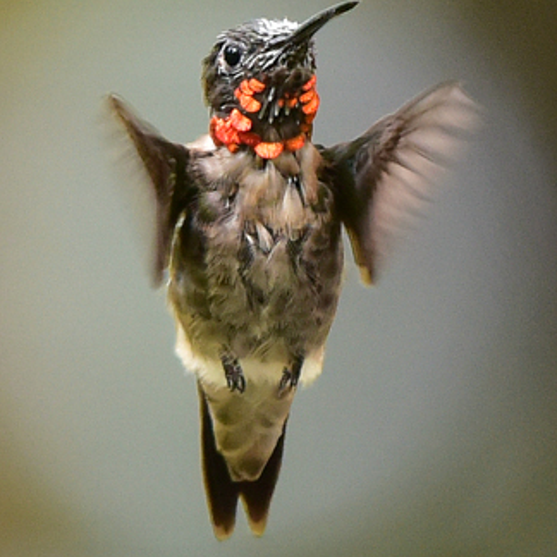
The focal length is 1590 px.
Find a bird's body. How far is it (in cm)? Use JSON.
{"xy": [270, 239], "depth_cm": 24.3}
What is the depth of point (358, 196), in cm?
25.8
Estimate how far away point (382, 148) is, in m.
0.25
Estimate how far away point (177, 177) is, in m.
0.24
